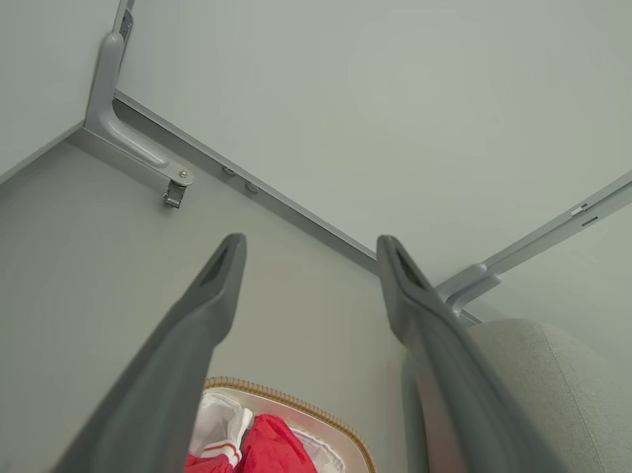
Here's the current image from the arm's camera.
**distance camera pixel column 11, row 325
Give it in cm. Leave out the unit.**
40.3

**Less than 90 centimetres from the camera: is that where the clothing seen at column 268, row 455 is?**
Yes

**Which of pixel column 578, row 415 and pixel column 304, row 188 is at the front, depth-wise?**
pixel column 578, row 415

